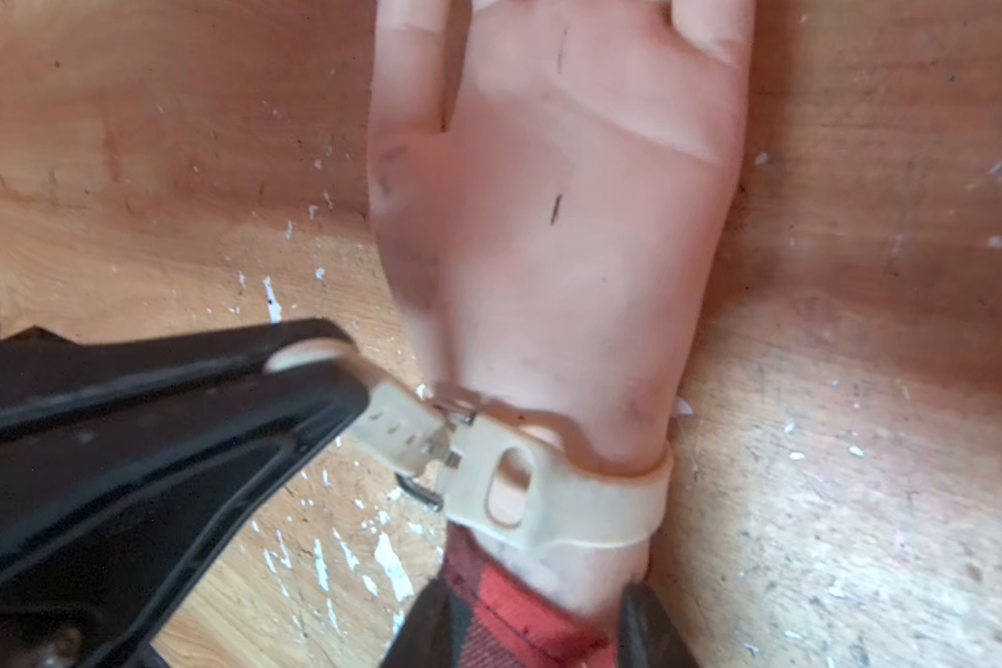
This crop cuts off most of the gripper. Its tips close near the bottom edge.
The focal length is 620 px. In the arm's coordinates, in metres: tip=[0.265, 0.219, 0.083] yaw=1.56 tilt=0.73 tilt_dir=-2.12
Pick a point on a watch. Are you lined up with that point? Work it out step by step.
Watch: pixel (559, 498)
Going straight down, the gripper lands at: (652, 523)
Error right in the picture ~ -0.012 m
Error up in the picture ~ 0.008 m
Picture right, in the arm's axes = (cos(yaw), sin(yaw)) = (cos(1.56), sin(1.56)) = (0.011, 1.000)
Picture up, in the arm's axes = (-sin(yaw), cos(yaw)) = (-1.000, 0.011)
Move = error right * picture right + error up * picture up = -0.012 * (0.011, 1.000) + 0.008 * (-1.000, 0.011) = (-0.008, -0.012) m
New position = tip + move = (0.265, 0.219) + (-0.008, -0.012) = (0.257, 0.207) m
Length of the move = sqrt((-0.008)**2 + (-0.012)**2) = 0.014 m
Lined up (within 0.02 m)? 0.014 < 0.02, so yes
